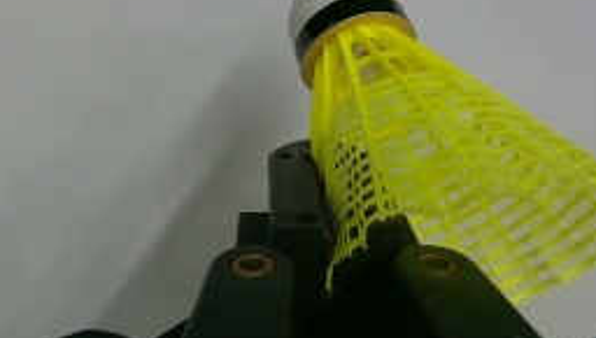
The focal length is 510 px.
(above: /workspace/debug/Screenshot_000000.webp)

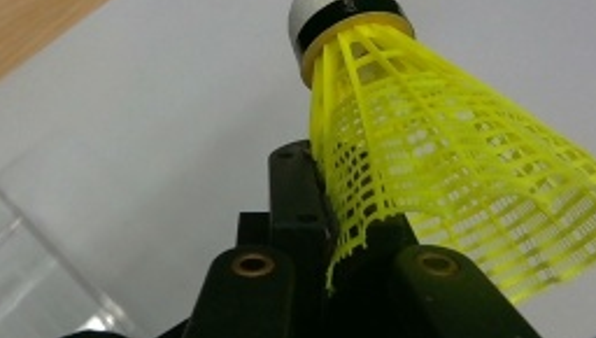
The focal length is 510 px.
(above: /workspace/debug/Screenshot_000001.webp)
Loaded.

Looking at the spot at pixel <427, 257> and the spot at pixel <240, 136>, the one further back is the spot at pixel <240, 136>.
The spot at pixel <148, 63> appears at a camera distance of 32.6 cm.
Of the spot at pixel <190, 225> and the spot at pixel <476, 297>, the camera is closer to the spot at pixel <476, 297>.
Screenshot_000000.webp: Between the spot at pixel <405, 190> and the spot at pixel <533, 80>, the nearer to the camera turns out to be the spot at pixel <405, 190>.
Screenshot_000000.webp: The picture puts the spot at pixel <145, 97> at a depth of 16.6 cm.
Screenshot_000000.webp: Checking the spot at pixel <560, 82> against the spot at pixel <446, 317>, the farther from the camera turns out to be the spot at pixel <560, 82>.
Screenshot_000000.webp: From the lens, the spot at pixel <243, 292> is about 6.8 cm away.
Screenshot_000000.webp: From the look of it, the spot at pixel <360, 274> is 8.1 cm from the camera.
